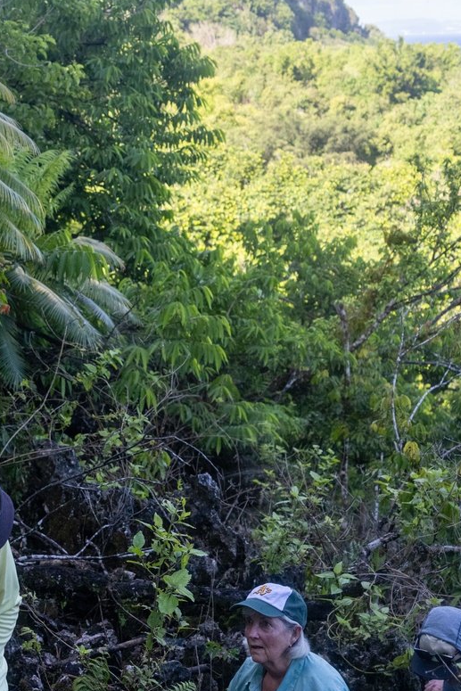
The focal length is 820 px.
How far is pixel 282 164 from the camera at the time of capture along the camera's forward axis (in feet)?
108

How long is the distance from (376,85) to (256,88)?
7.53 meters

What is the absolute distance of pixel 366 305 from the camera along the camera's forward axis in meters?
11.4

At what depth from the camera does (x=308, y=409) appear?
9832mm

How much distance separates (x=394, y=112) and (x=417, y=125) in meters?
3.46

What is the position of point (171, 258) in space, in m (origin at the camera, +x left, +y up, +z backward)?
(0.82, 1.22, -11.41)

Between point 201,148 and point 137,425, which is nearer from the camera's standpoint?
point 137,425

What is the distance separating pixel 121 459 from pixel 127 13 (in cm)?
1061

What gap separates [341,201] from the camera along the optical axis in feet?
98.2

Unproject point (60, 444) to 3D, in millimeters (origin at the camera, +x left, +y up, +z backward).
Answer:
(1168, -676, -5633)

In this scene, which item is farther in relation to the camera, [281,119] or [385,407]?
[281,119]

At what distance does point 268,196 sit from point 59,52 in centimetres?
1583

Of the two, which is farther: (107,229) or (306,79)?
(306,79)

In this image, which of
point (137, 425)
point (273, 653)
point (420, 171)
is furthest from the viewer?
point (420, 171)

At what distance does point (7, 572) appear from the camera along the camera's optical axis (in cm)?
258

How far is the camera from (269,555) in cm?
516

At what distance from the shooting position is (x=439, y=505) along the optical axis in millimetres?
5355

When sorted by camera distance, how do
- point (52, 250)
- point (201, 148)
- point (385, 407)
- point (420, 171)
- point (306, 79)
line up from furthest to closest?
point (306, 79)
point (420, 171)
point (201, 148)
point (385, 407)
point (52, 250)

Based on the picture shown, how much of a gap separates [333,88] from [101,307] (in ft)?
149

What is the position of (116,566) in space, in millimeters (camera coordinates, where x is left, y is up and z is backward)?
(726, -1400, -5247)

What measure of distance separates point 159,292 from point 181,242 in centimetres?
372

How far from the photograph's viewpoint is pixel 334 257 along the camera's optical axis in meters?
13.1

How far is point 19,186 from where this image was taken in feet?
22.4
